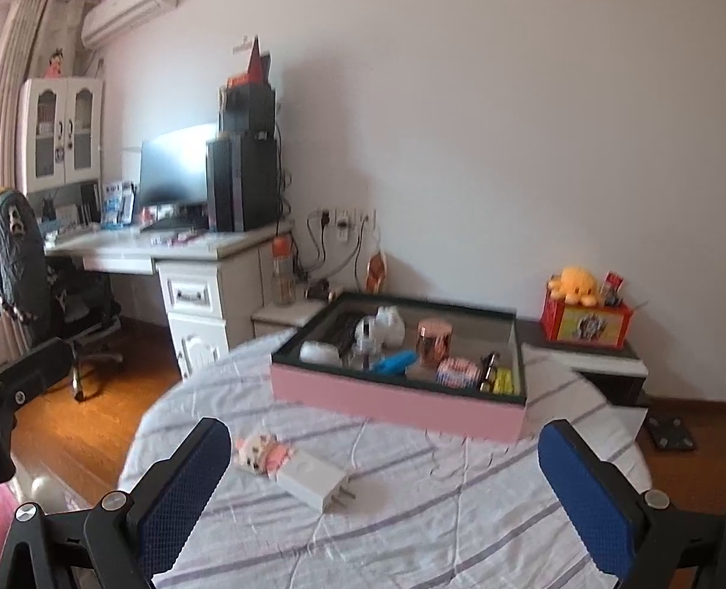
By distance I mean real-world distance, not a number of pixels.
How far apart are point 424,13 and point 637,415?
1773mm

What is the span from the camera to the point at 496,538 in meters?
0.228

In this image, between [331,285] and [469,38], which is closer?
[469,38]

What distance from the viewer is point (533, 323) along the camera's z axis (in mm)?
1384

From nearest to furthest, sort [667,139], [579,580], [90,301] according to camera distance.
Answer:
[579,580] → [667,139] → [90,301]

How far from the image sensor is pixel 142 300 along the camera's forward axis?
83.04 inches

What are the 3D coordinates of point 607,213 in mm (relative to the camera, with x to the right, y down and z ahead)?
(970, -343, 1217)

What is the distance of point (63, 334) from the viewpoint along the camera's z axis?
135.8 cm

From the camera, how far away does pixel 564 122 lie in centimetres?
116.6

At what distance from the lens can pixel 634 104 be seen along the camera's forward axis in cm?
104.1

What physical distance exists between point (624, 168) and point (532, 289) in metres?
0.655

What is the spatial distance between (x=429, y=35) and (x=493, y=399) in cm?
144.9

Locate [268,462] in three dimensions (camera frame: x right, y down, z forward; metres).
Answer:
(-0.087, 0.149, 0.300)

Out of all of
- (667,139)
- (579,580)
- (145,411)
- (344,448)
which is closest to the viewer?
(579,580)

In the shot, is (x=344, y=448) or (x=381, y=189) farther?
(x=381, y=189)

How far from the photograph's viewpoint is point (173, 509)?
68 millimetres

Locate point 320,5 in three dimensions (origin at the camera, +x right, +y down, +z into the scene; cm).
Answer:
(-20.8, -129.7, 126.3)

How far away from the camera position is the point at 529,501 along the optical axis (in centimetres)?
25.9

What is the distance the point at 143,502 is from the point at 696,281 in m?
1.881

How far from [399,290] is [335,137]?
2.321 feet

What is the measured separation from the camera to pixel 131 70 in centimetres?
161.8

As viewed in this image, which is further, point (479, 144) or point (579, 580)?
point (479, 144)

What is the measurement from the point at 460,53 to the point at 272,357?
1384 mm
